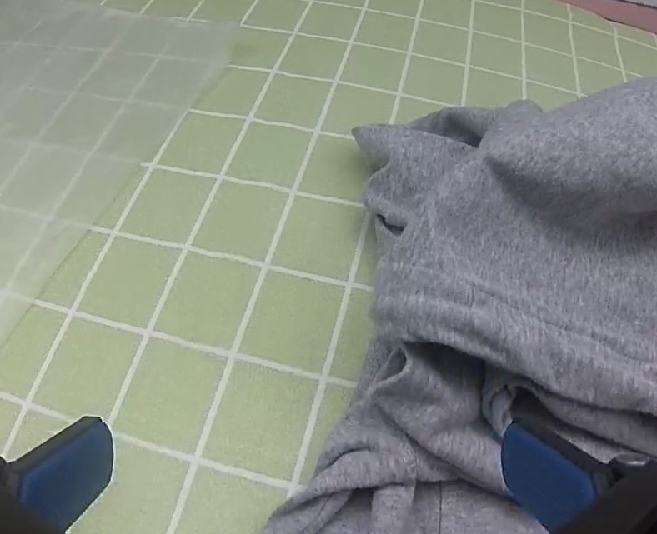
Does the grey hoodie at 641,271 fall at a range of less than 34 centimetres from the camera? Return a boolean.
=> true
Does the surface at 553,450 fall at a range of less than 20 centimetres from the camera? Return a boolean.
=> true
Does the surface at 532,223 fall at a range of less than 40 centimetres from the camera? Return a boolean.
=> true
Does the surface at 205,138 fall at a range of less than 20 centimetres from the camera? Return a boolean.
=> false
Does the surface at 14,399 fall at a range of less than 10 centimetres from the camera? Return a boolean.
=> false
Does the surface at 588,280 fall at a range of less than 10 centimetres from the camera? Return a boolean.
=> false
